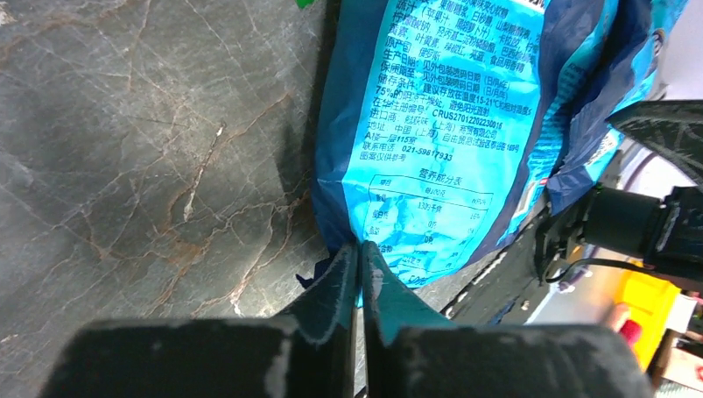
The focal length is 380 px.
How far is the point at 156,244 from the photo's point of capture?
0.403 ft

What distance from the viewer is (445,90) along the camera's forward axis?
0.133 metres

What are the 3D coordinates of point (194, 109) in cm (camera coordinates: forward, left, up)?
(12.0, 4.9, 2.8)

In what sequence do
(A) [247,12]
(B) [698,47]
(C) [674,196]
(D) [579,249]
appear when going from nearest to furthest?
(A) [247,12]
(C) [674,196]
(D) [579,249]
(B) [698,47]

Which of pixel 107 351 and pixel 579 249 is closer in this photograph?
pixel 107 351

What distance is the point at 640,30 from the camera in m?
0.174

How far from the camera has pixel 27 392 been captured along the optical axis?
11.0 centimetres

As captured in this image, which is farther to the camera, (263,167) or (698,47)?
(698,47)

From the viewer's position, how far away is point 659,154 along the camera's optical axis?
13.1cm

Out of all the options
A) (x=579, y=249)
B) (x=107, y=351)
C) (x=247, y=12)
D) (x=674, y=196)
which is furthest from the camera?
(x=579, y=249)

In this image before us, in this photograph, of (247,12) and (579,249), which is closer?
(247,12)

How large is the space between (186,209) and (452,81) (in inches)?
3.96

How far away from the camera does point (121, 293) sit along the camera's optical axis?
12.0 cm

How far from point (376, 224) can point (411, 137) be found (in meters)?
0.034

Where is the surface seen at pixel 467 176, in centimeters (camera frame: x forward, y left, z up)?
(14.8, -4.6, 0.9)

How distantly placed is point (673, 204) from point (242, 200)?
1.218 feet

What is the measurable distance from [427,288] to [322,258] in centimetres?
9.5

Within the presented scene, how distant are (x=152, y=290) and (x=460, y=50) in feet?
0.431

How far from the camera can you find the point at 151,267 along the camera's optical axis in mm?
124

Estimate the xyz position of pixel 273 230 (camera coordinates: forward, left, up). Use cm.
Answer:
(15.1, 3.1, -1.3)

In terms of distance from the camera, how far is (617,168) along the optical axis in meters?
0.437

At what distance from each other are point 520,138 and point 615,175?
0.379 m

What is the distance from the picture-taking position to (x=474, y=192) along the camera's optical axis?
152 millimetres
